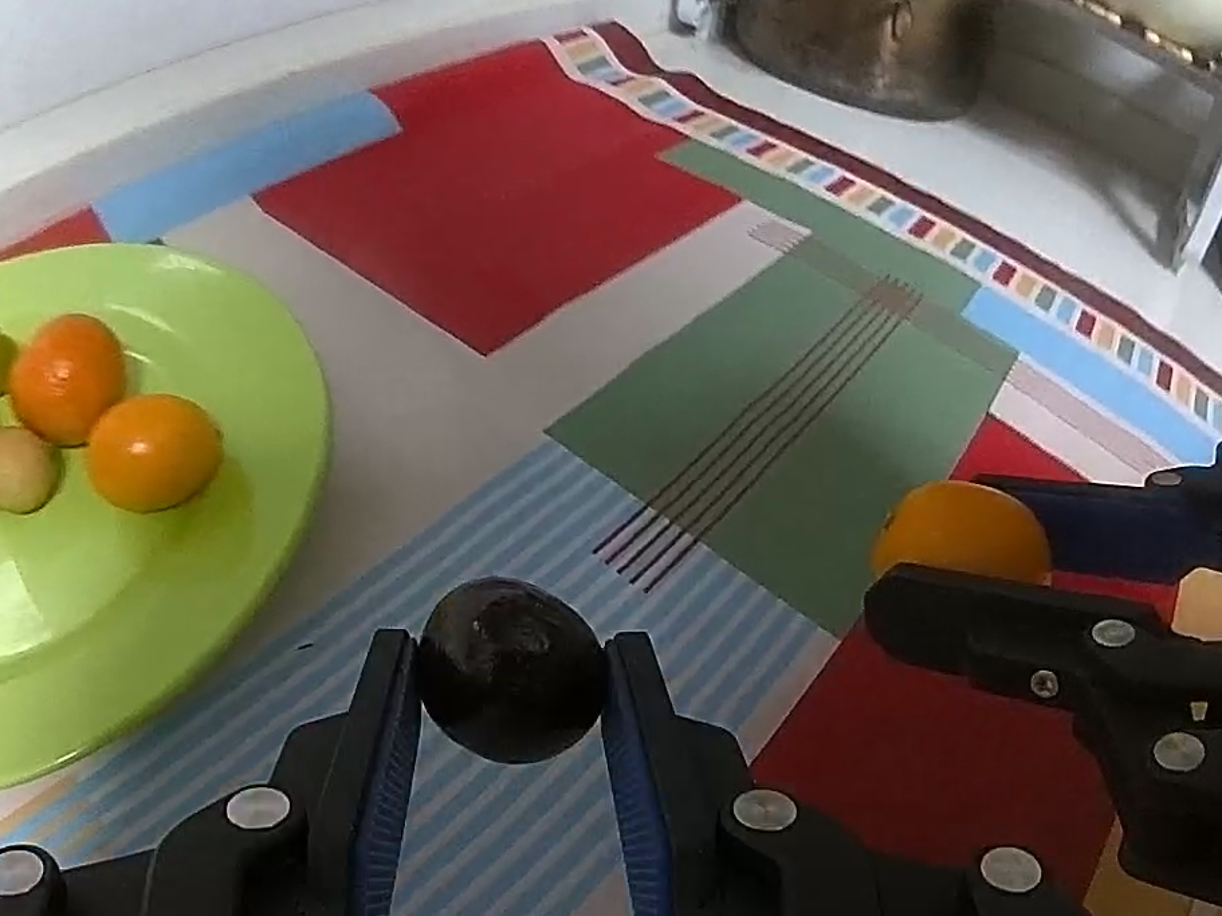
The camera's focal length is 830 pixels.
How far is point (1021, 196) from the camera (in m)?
0.416
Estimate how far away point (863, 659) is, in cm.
20.1
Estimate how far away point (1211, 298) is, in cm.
36.4
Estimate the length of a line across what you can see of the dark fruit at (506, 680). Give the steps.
Real span ≈ 2.5 cm
Endpoints: (472, 751), (550, 594)
Span in pixels = √((550 - 472)² + (751 - 594)²) = 175 px
